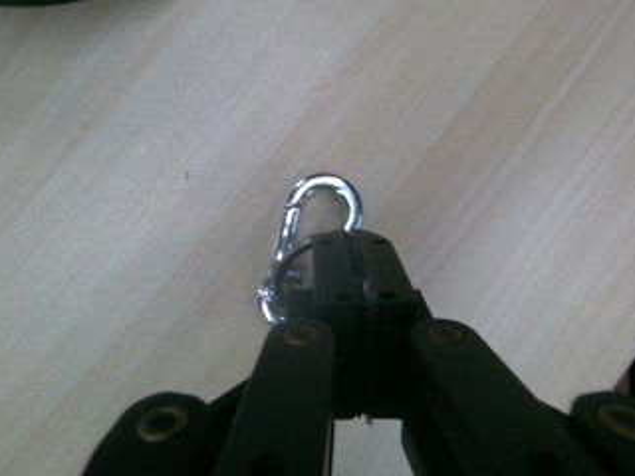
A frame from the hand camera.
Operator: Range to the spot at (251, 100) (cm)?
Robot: Around 13 cm
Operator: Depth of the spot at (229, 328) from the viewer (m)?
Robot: Around 0.13 m
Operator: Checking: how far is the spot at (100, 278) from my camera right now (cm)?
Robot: Around 12 cm
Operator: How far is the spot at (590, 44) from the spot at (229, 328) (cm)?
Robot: Around 16 cm
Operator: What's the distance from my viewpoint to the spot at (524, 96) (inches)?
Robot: Around 6 in
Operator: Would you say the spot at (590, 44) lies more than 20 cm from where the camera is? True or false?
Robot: False
